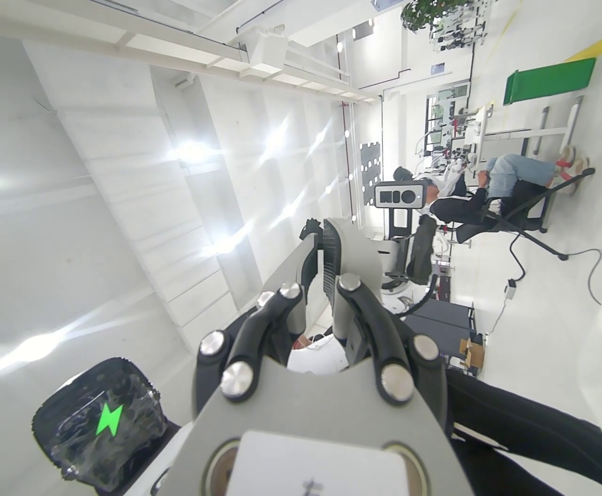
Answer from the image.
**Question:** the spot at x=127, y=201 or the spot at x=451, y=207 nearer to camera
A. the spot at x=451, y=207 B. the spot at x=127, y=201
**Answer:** A

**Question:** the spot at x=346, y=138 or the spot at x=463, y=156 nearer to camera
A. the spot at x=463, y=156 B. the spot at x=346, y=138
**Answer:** A

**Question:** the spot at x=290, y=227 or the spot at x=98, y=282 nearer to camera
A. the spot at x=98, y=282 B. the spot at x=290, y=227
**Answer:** A

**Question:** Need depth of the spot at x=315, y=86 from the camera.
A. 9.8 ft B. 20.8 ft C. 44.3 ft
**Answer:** B

